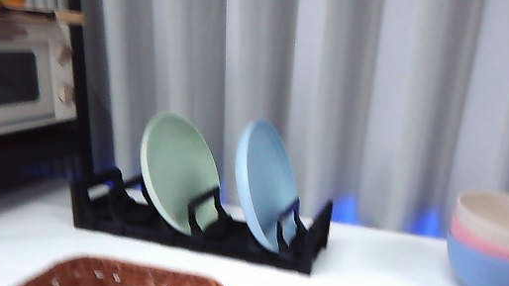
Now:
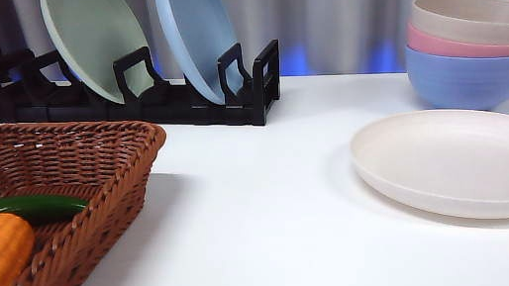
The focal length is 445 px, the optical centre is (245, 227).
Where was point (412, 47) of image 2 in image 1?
[453, 235]
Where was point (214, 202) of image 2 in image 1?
out of view
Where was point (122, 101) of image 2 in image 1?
[189, 233]
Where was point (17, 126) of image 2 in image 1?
[102, 258]
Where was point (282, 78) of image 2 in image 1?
[331, 227]
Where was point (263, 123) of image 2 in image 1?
[309, 271]
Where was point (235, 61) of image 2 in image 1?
[292, 212]
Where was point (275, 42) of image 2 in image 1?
[330, 202]
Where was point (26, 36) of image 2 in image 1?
[115, 147]
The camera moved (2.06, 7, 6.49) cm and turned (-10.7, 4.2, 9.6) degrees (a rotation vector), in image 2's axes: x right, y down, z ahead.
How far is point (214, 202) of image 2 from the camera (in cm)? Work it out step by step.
Match in image 1: out of view, so can't triangulate
Depth by eye ~ 41.7 cm
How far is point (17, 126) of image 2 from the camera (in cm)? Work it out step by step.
Match in image 1: (102, 258)
Lens distortion: small
Corrected for the turn = (102, 258) rotated by (10.7, -4.2, -9.6) degrees = (66, 202)
Shift in y = 202 - 126 = 76 px
Pixels from centre = 202 - 227 = -25 px
Depth = (focal length * move down - pixels from centre * move ahead) / shift = (445 * 7 - (-25) * 6.49) / 76 = (3115 - (-162.25)) / 76 = 3277.25 / 76 = 43.1 cm
